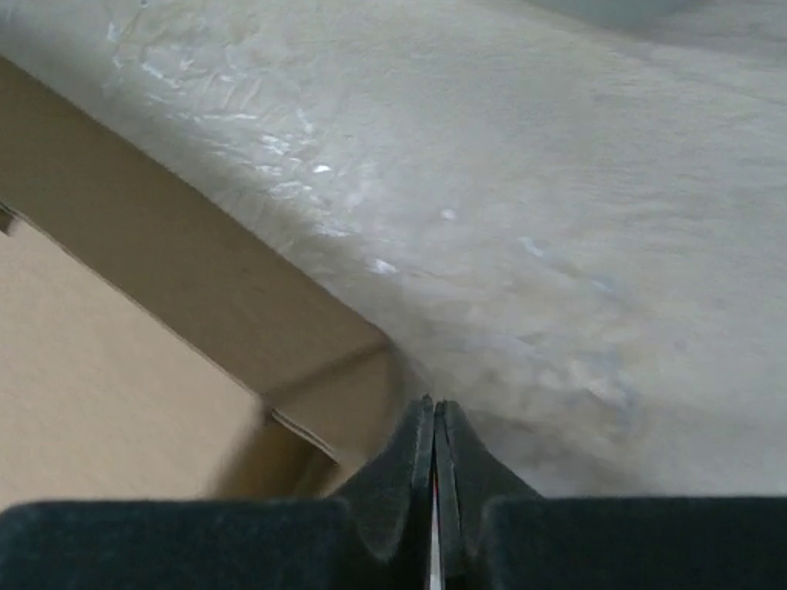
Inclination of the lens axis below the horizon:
69°
